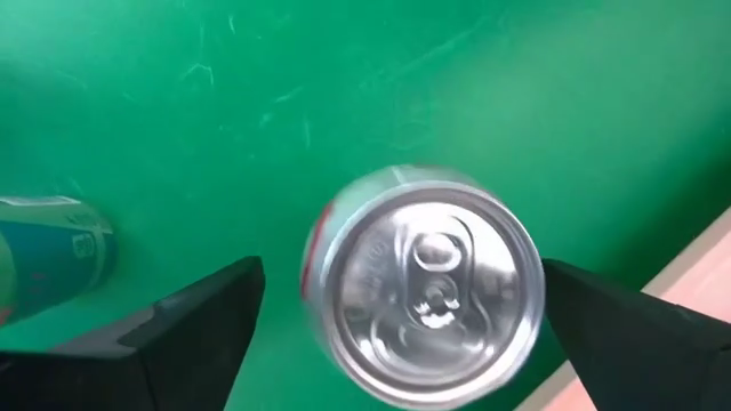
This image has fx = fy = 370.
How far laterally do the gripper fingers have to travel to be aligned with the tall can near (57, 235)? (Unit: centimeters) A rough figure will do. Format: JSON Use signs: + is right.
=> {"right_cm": -14}
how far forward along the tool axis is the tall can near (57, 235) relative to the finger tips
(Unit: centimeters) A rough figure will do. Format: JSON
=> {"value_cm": 4}
